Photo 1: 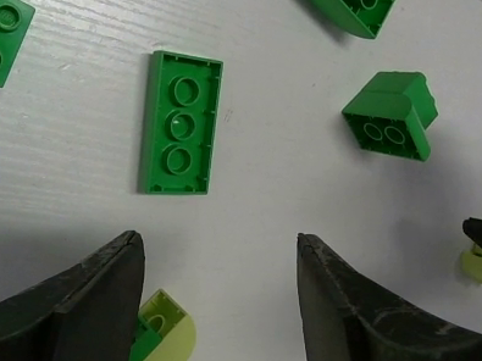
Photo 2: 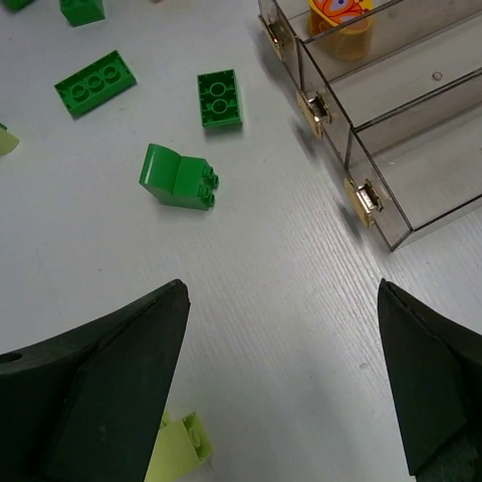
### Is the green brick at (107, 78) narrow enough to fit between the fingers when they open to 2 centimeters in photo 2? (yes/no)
No.

